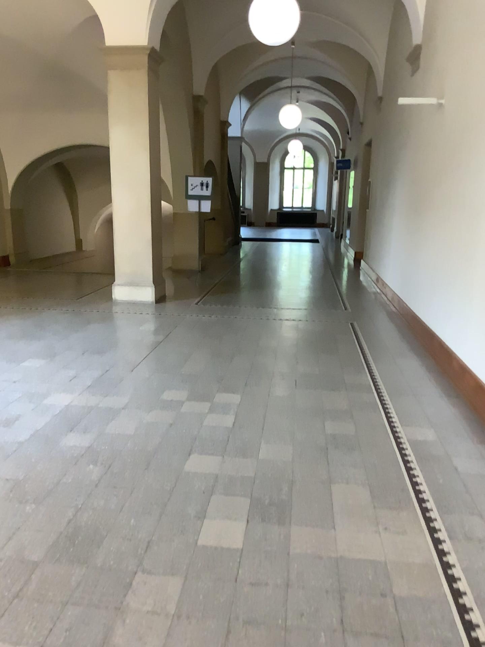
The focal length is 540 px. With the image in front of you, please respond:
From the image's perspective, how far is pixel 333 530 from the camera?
2.45m

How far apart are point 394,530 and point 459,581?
38 cm

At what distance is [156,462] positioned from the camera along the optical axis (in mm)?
3020

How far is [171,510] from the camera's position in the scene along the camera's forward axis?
2.57 metres

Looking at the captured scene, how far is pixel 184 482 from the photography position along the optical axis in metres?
2.82

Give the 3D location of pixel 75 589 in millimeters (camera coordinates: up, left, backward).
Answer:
(-1034, 629, -2037)

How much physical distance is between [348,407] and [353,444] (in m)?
0.64

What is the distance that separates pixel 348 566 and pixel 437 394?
2.34 meters

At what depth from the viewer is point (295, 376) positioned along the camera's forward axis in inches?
180

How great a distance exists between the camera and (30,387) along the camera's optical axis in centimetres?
417

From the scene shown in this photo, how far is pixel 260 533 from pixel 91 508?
0.82 metres

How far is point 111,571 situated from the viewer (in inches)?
84.3

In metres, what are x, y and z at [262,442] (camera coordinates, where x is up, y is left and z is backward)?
(-0.78, -0.13, -3.32)

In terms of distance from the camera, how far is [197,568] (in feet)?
7.13

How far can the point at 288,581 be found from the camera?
83.3 inches

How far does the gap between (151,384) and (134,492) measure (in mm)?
1609

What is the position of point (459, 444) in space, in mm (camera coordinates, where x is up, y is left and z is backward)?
(-805, -1369, -3365)

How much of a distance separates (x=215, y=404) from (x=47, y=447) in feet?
3.95
